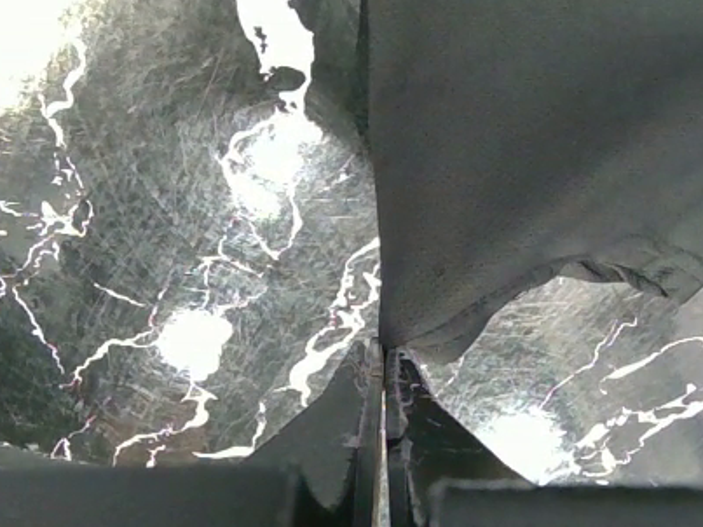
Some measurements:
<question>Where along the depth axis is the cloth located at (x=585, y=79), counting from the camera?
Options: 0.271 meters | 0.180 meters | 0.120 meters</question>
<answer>0.180 meters</answer>
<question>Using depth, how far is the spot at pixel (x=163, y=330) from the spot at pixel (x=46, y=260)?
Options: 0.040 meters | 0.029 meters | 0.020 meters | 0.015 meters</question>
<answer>0.040 meters</answer>
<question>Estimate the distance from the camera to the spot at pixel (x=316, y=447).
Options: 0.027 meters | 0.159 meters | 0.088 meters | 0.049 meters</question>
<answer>0.088 meters</answer>
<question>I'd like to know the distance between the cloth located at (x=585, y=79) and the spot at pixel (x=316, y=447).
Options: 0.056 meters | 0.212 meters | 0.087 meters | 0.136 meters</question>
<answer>0.136 meters</answer>
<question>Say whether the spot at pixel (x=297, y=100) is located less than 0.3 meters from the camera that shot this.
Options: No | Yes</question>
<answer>Yes</answer>
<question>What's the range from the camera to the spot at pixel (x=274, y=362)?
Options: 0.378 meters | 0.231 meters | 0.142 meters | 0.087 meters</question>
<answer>0.231 meters</answer>
